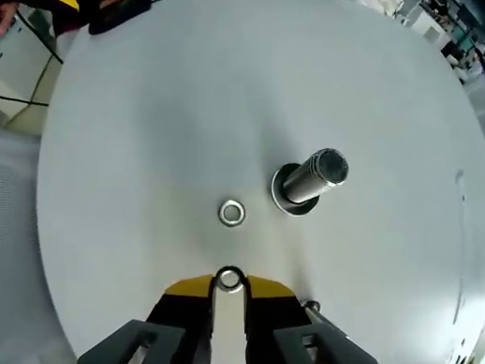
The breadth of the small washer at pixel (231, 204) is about 19 mm.
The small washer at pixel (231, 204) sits 143 mm from the camera.
